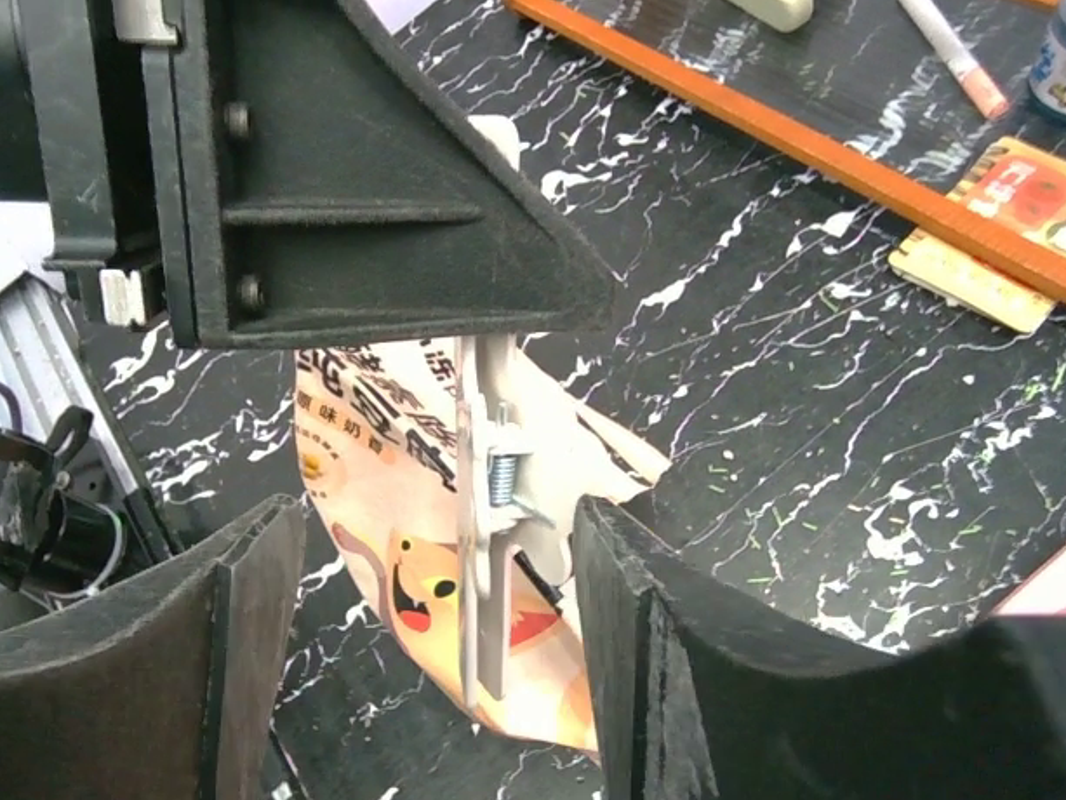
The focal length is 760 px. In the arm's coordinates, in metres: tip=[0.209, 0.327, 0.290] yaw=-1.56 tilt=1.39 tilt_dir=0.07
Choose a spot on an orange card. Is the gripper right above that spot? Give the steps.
Orange card: pixel (1033, 218)
Spot straight below the gripper: (484, 561)
Gap right in the image ≈ 0.247 m
Gap up in the image ≈ 0.232 m
Image right, in the arm's axes = (cos(yaw), sin(yaw)) = (cos(-1.56), sin(-1.56)) = (0.011, -1.000)
Image up, in the arm's axes = (-sin(yaw), cos(yaw)) = (1.000, 0.011)
Move = gap right × image right + gap up × image up = 0.247 × (0.011, -1.000) + 0.232 × (1.000, 0.011) = (0.235, -0.244) m
New position = tip + move = (0.209, 0.327) + (0.235, -0.244) = (0.444, 0.083) m
Length of the move = √(0.235² + (-0.244)²) = 0.339 m
Lined up (within 0.02 m)? 0.339 ≥ 0.02, so no
